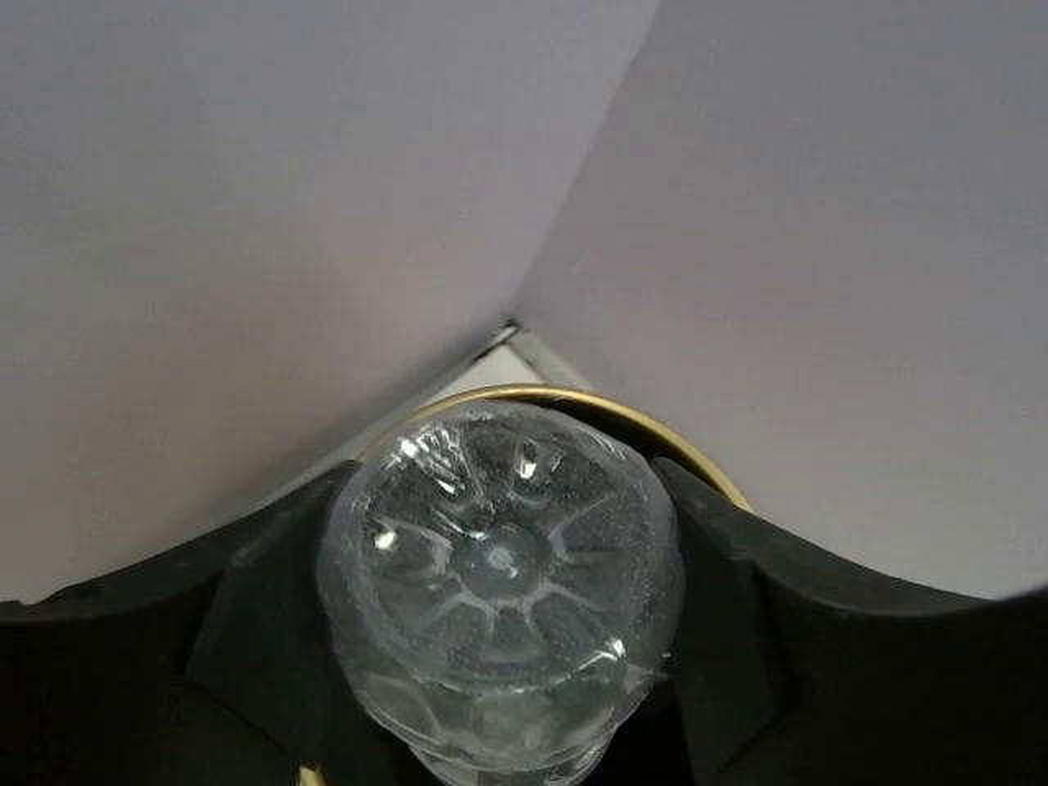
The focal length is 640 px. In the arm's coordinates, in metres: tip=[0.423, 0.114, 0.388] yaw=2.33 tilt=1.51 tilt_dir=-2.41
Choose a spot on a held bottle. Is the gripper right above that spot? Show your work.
Held bottle: at (495, 573)
Spot straight below the gripper: (503, 471)
Gap right in the image ≈ -0.004 m
Gap up in the image ≈ -0.028 m
Image right, in the arm's axes = (cos(yaw), sin(yaw)) = (cos(2.33), sin(2.33)) = (-0.688, 0.725)
Image up, in the arm's axes = (-sin(yaw), cos(yaw)) = (-0.725, -0.688)
Move = gap right × image right + gap up × image up = -0.004 × (-0.688, 0.725) + (-0.028) × (-0.725, -0.688) = (0.023, 0.016) m
New position = tip + move = (0.423, 0.114) + (0.023, 0.016) = (0.446, 0.130) m
Distance to move = √(0.023² + 0.016²) = 0.028 m
Lined up (within 0.02 m)? 0.028 ≥ 0.02, so no
